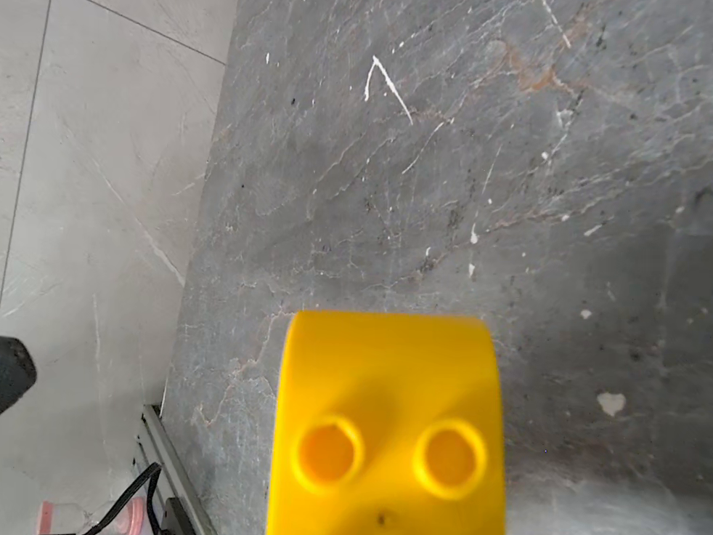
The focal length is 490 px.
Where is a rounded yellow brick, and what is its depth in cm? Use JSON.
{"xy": [449, 453], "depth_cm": 6.8}
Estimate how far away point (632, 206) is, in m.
0.149
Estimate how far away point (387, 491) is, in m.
0.066
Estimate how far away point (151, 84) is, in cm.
60.2
